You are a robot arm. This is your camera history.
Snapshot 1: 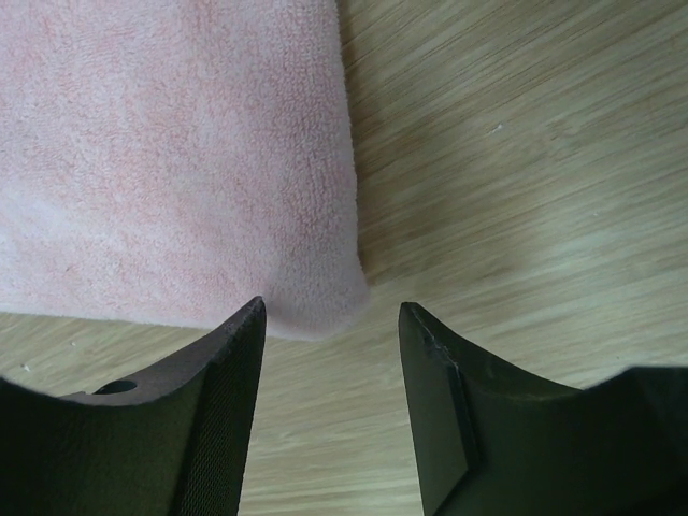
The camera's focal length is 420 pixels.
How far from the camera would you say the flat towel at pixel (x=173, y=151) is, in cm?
around 14 centimeters

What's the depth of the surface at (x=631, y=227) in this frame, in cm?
around 12 centimeters

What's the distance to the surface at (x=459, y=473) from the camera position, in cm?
around 8 centimeters

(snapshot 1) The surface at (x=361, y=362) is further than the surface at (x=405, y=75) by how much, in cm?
around 5 centimeters

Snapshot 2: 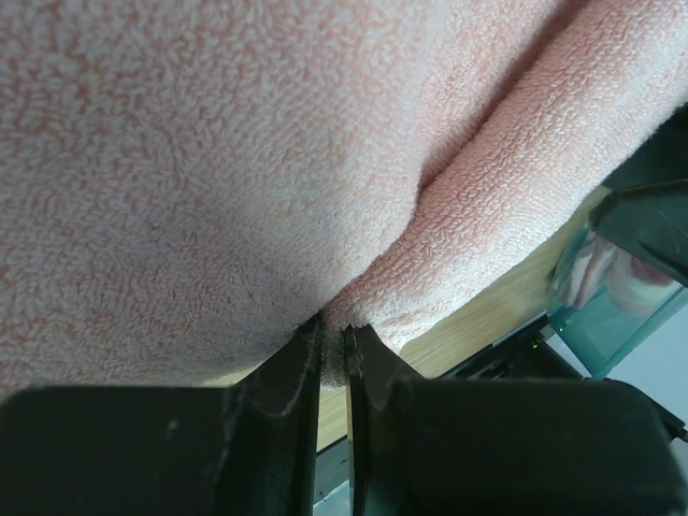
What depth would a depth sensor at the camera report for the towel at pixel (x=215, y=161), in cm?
around 8 centimeters

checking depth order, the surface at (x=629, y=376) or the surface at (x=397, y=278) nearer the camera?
the surface at (x=397, y=278)

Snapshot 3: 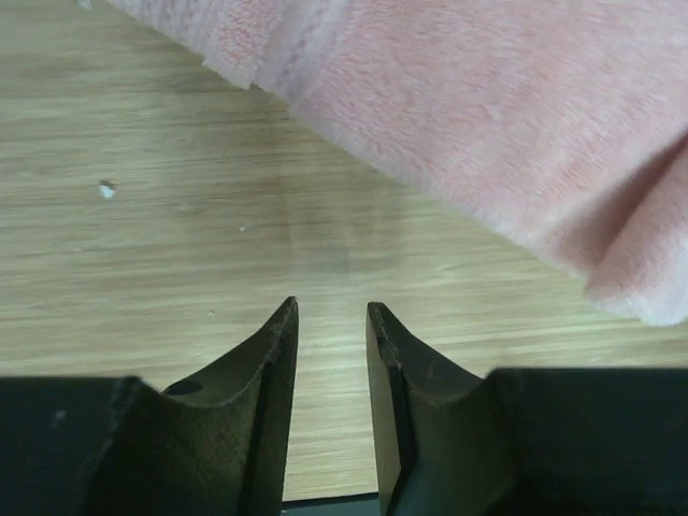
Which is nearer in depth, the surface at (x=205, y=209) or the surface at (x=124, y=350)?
the surface at (x=205, y=209)

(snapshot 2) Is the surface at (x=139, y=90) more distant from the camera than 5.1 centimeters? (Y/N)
Y

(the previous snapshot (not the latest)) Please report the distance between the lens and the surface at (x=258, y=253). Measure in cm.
around 11 centimeters

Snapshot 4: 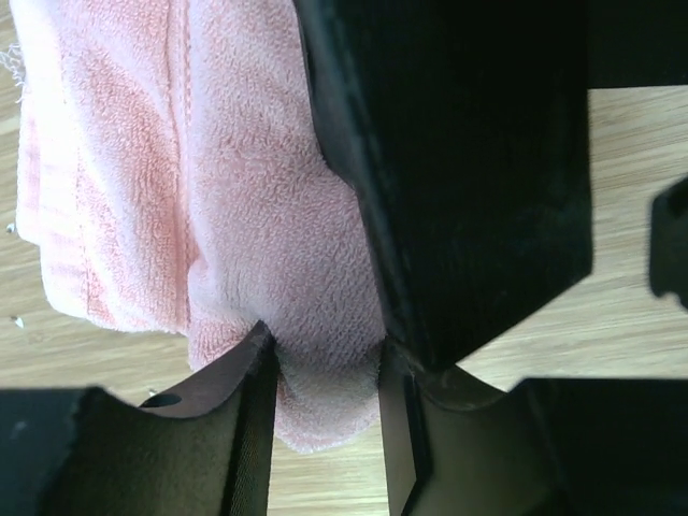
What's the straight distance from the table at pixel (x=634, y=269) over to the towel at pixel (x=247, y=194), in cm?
around 14 centimeters

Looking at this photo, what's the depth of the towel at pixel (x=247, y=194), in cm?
around 12 centimeters

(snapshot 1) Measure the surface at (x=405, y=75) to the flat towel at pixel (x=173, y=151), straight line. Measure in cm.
around 8 centimeters

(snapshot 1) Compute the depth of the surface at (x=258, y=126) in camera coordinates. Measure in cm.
around 13 centimeters

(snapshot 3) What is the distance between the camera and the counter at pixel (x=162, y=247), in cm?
around 15 centimeters

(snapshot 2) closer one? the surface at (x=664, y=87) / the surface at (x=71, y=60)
the surface at (x=71, y=60)

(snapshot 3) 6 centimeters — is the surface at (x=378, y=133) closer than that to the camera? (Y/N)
N

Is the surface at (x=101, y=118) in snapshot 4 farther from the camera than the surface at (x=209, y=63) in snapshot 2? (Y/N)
Y

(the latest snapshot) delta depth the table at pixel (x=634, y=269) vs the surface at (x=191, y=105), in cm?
around 2 centimeters

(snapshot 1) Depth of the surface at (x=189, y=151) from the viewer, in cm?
around 14 centimeters

